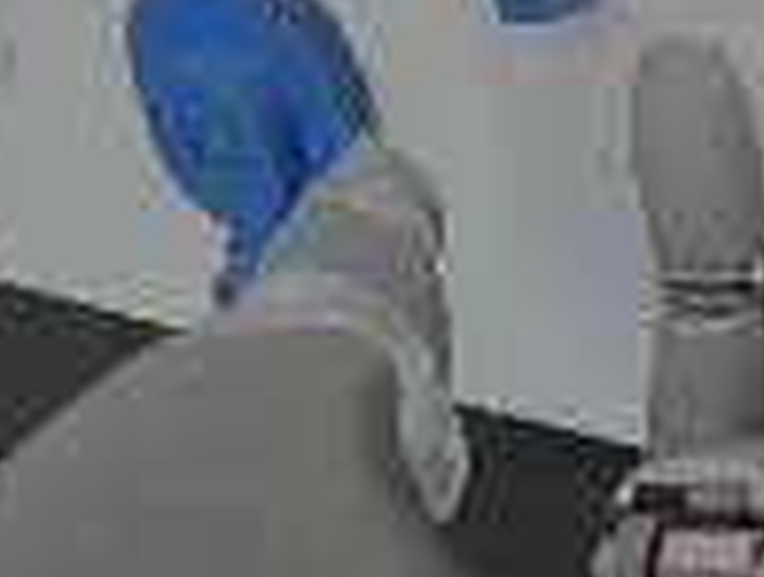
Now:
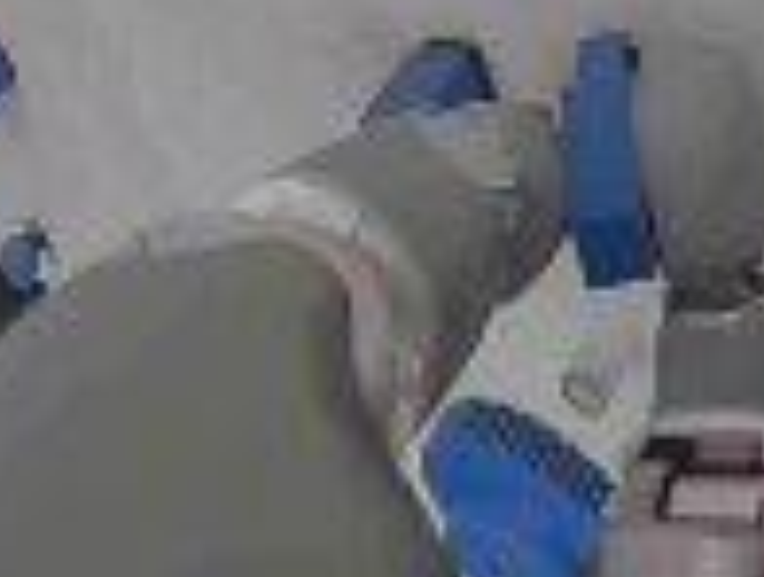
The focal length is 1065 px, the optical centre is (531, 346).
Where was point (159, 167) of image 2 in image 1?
out of view
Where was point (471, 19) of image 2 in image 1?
out of view
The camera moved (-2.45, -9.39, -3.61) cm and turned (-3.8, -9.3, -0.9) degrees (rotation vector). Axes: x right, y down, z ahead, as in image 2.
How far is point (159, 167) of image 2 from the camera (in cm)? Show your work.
Match in image 1: out of view, so can't triangulate
Depth by eye ≈ 25.9 cm
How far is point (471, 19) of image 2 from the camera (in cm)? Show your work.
Match in image 1: out of view, so can't triangulate
Depth by eye ≈ 15.5 cm
